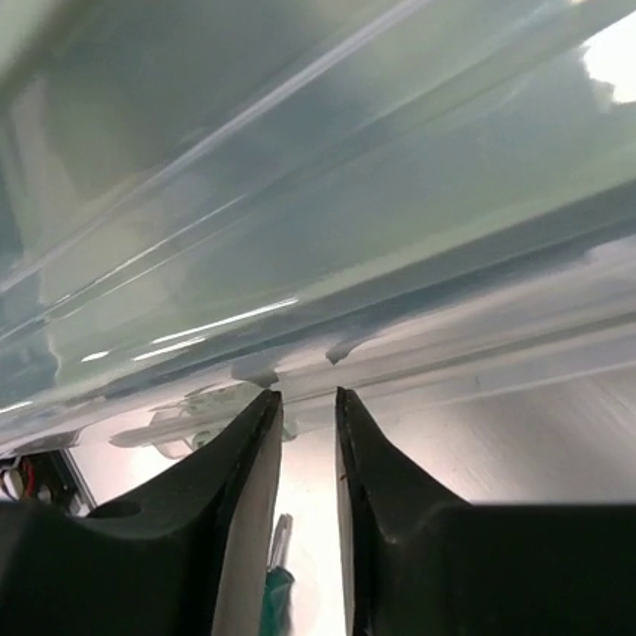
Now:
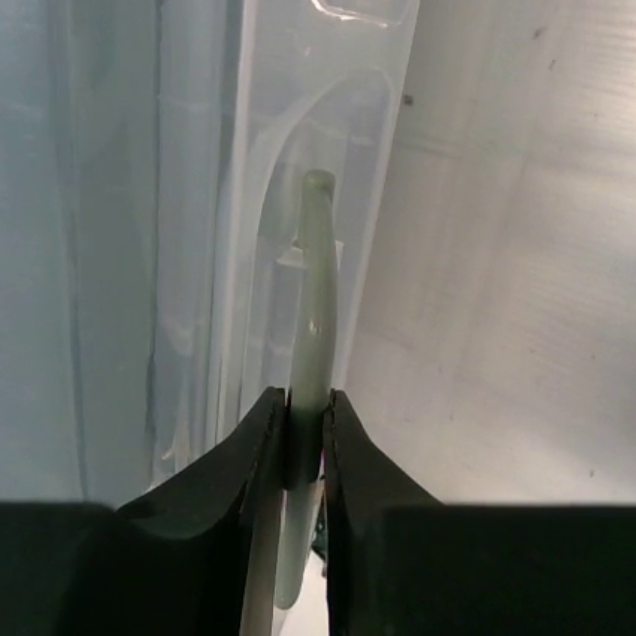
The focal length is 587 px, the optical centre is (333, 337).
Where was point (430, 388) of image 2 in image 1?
out of view
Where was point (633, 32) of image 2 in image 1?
out of view
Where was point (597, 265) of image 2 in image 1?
out of view
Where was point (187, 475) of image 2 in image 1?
on the gripper
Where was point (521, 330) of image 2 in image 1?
out of view
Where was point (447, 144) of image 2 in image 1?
out of view
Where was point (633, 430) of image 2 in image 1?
out of view
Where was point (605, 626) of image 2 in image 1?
on the gripper
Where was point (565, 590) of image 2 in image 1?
on the gripper
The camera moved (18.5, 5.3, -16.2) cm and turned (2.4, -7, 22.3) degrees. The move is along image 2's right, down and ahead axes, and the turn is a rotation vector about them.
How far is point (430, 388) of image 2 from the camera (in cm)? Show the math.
Same point in image 1: out of view, so can't triangulate
Depth by eye ≈ 35.3 cm
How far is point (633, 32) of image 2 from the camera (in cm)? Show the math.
Same point in image 1: out of view, so can't triangulate
Depth by eye ≈ 23.7 cm
